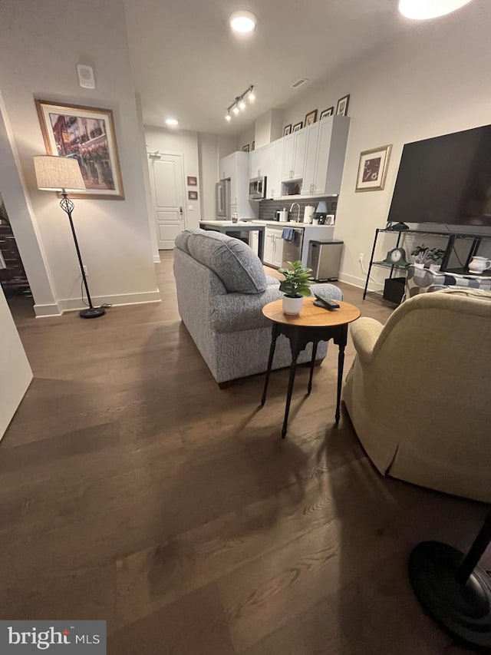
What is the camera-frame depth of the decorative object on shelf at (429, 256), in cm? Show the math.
Edges: (411, 252), (442, 260)
Real size across the view ≈ 36.1 cm
Apparent size = sqrt((442 - 411)^2 + (260 - 252)^2) = 32 px
Focal length ≈ 260 px
Depth = focal length * real size / apparent size = 260 * 36.1 / 32 = 293.3 cm
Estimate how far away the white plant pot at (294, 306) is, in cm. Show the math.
Edges: (282, 305), (302, 305)
Real size across the view ≈ 9.8 cm
Apparent size = 302 - 282 = 20 px
Depth = focal length * real size / apparent size = 260 * 9.8 / 20 = 127.4 cm
